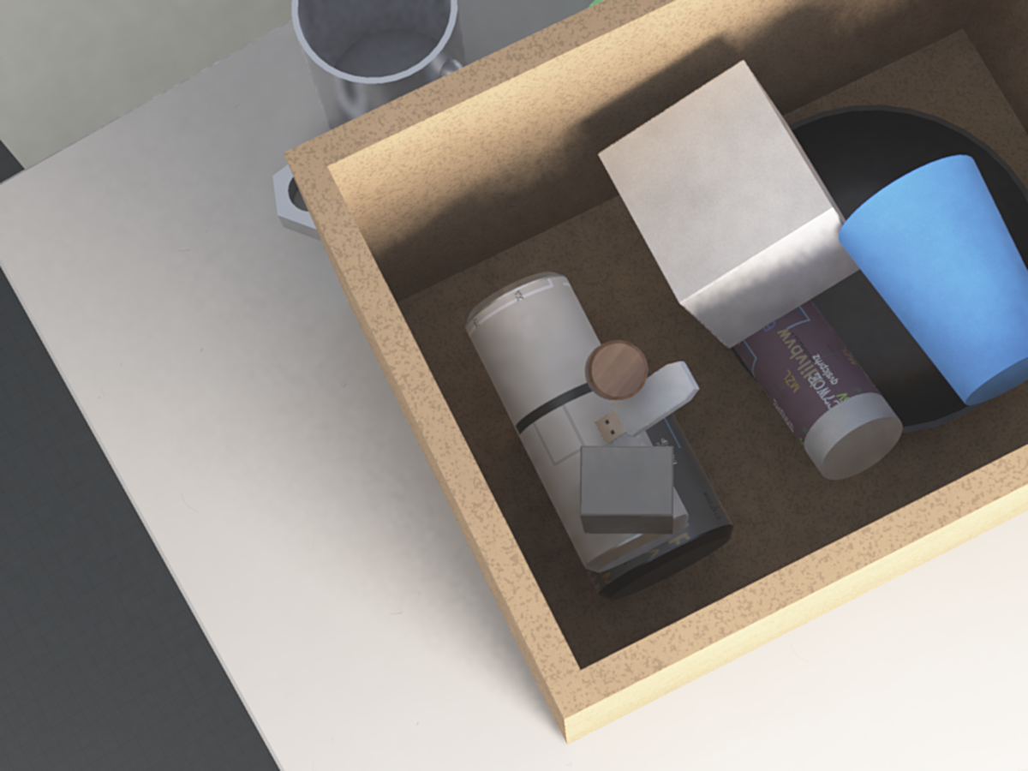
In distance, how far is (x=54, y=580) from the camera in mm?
1667

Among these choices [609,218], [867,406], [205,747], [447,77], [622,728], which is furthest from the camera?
[205,747]

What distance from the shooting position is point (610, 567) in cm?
84.6

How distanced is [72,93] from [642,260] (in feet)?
2.46

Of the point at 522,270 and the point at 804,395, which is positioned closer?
the point at 804,395

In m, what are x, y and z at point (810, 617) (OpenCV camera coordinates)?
(0.144, 0.112, 0.888)

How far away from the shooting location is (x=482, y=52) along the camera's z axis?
100.7cm

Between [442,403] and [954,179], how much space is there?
238mm

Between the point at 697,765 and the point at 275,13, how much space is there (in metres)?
0.93

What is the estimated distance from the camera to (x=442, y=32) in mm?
987

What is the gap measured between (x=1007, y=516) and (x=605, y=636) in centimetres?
20.7

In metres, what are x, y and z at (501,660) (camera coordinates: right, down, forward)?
(-0.006, 0.139, 0.928)

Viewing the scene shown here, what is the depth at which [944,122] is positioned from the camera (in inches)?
37.03

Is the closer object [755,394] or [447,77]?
[447,77]

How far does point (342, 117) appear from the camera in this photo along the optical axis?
944 mm

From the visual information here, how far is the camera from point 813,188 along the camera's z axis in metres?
0.79

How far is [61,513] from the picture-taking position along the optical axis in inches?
66.22
